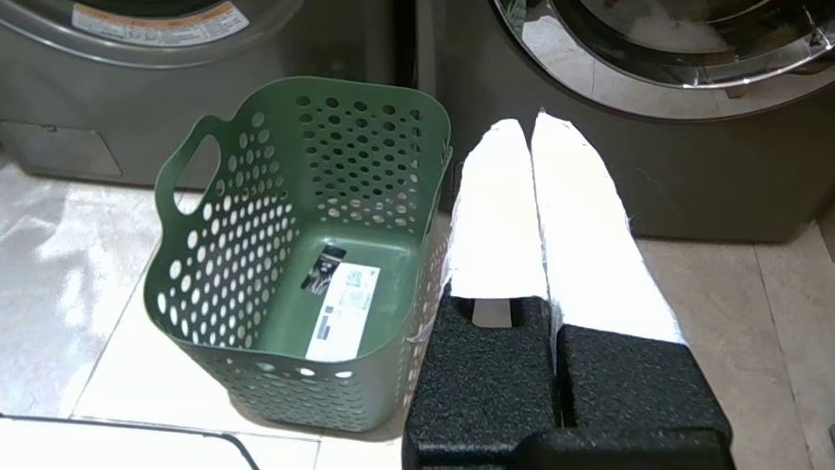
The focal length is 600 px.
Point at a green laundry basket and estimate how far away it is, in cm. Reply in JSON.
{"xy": [320, 195], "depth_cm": 97.3}
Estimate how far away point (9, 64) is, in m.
0.85
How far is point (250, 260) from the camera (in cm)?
83.0
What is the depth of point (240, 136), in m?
0.77
